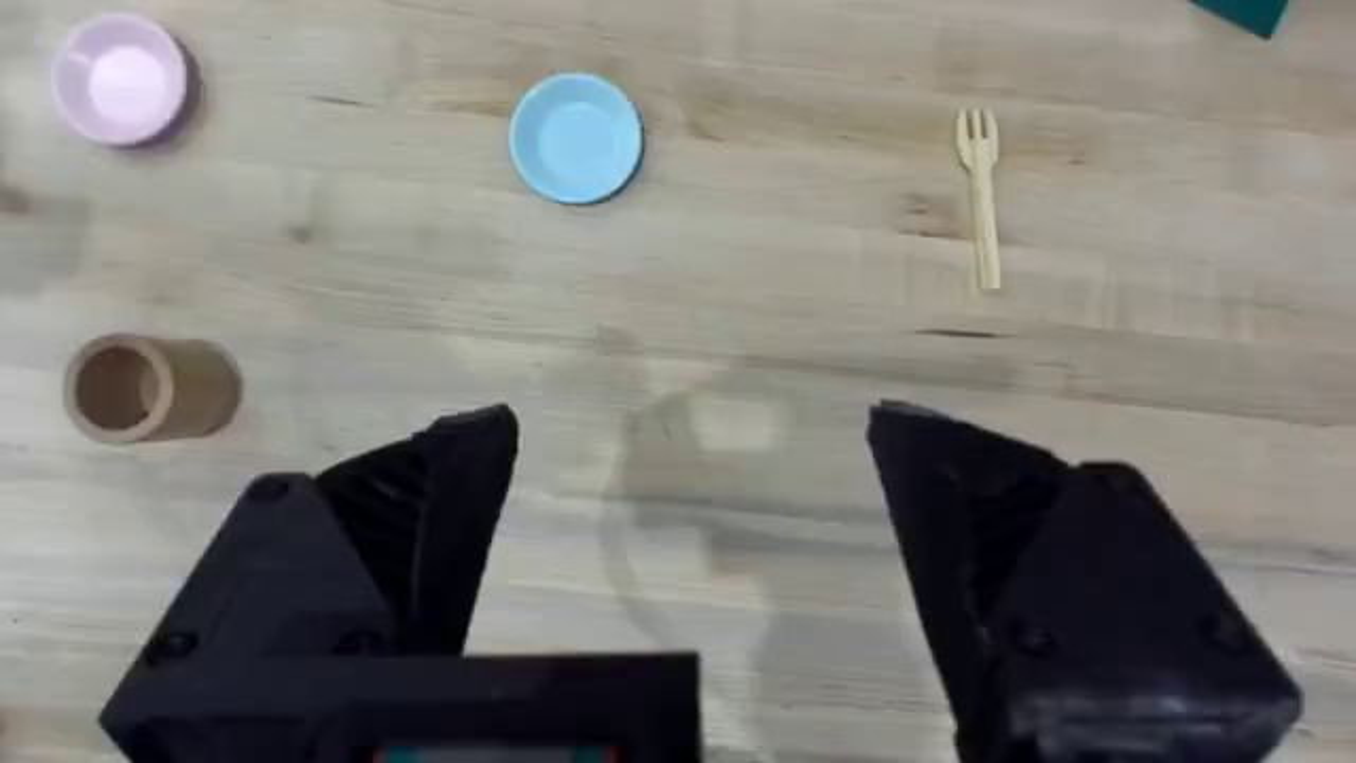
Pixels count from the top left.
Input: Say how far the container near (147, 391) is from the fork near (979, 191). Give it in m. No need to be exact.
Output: approx. 0.51 m
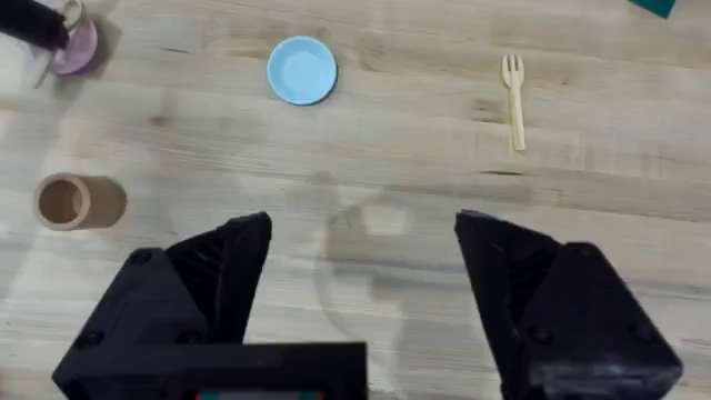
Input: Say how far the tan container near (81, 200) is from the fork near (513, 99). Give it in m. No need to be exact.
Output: approx. 0.50 m
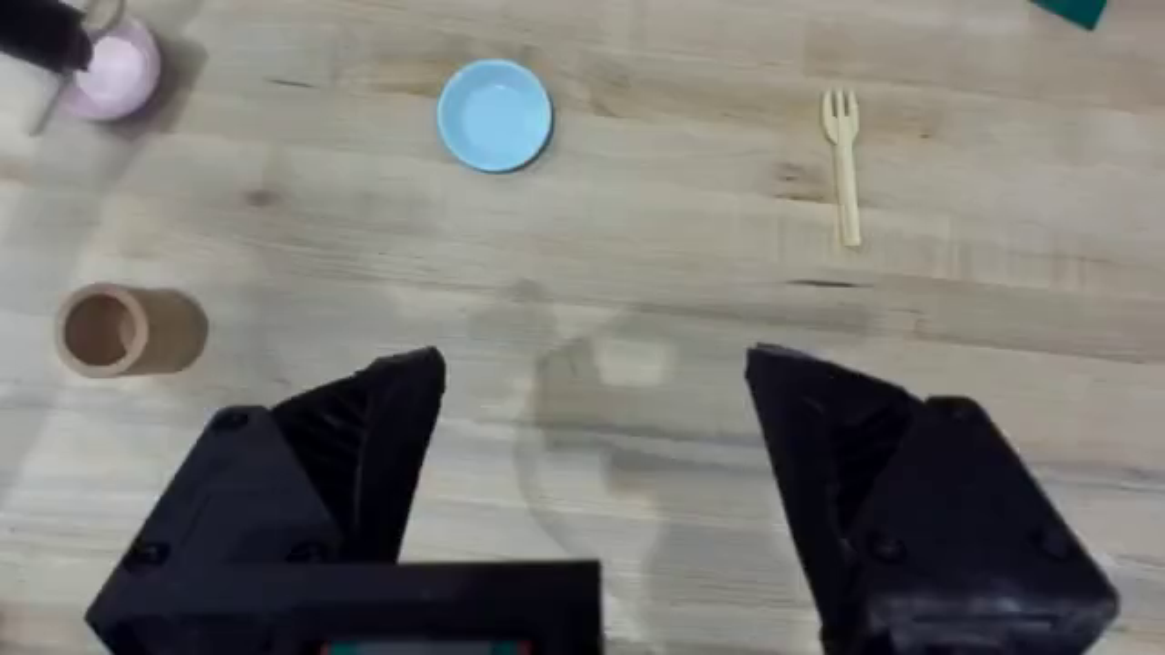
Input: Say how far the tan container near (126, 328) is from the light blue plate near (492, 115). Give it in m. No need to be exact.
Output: approx. 0.28 m
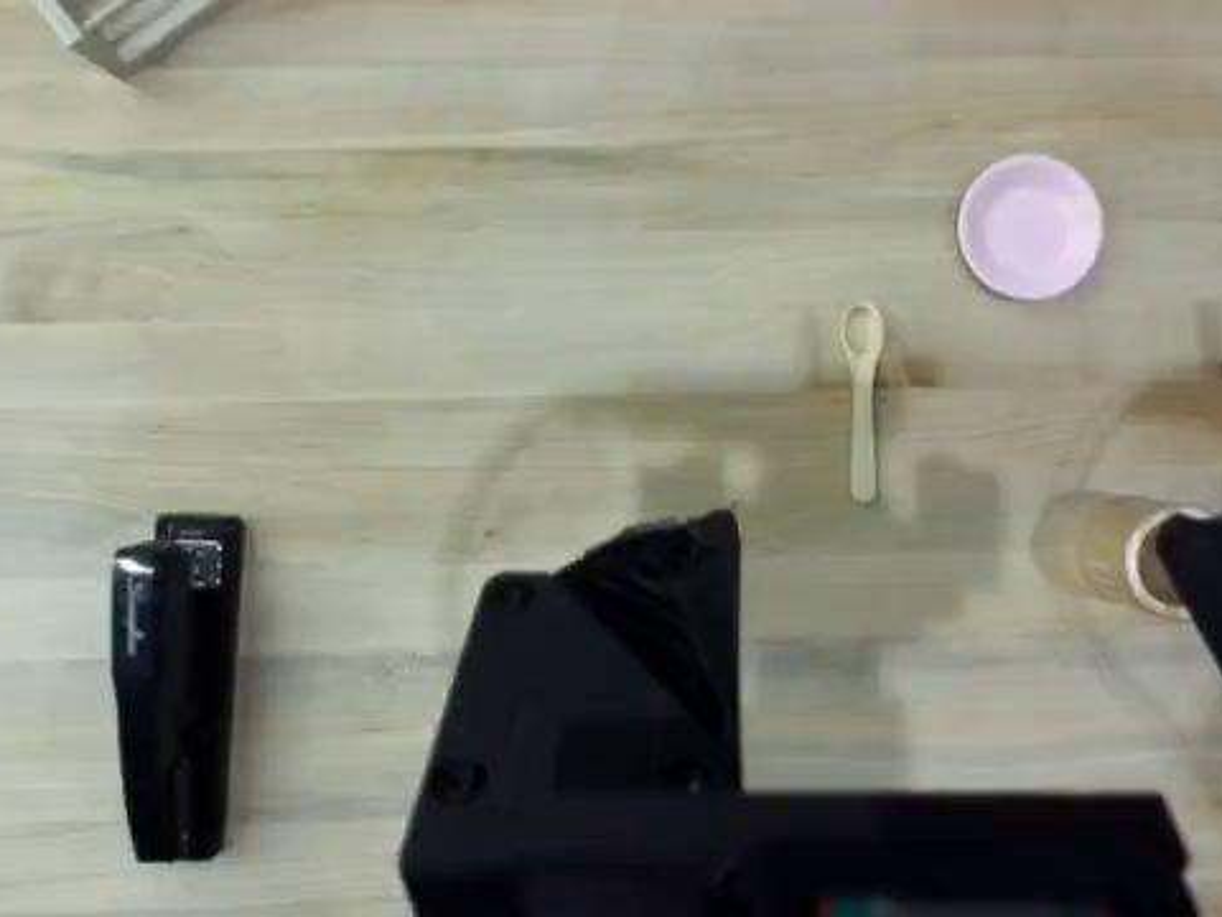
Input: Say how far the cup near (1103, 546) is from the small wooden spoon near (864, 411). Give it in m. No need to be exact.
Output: approx. 0.14 m
